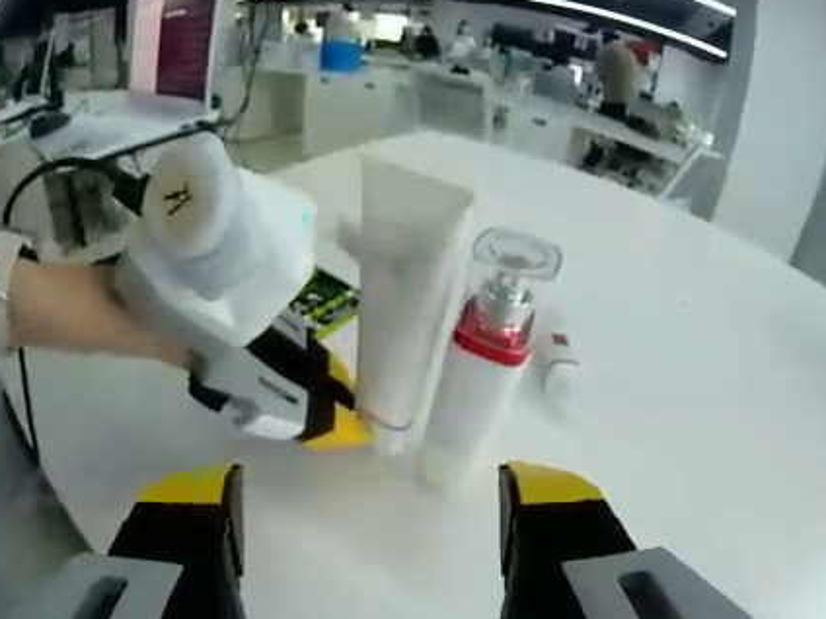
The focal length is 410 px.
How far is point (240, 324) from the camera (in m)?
0.154
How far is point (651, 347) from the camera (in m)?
0.381
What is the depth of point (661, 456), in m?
0.261
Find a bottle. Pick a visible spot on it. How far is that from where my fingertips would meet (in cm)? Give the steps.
Where the fingertips would meet: pixel (406, 456), depth ≈ 12.8 cm
Bottle: pixel (489, 347), depth ≈ 17.8 cm
Forward = object depth - fingertip depth = 17.8 - 12.8 = 5.0 cm
Right of the fingertips ≈ 4.1 cm
Down from the fingertips ≈ -2.9 cm
Distance = √(forward² + right² + down²) = √(5.0² + 4.1² + (-2.9)²) = 7.1 cm
